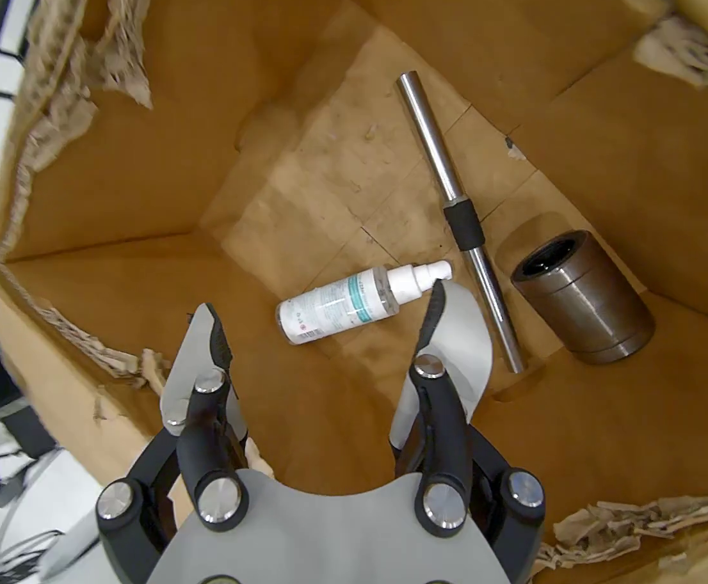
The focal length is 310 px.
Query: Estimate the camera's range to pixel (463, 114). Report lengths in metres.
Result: That's 0.209 metres.
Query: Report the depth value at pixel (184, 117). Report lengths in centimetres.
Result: The depth is 17.4 centimetres.
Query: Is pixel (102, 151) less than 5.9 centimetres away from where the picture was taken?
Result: no
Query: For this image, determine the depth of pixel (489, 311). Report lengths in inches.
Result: Close to 9.4 inches.
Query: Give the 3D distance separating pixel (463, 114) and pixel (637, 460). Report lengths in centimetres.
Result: Straight line: 22.2 centimetres.
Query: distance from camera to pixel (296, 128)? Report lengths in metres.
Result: I'd say 0.233 metres.
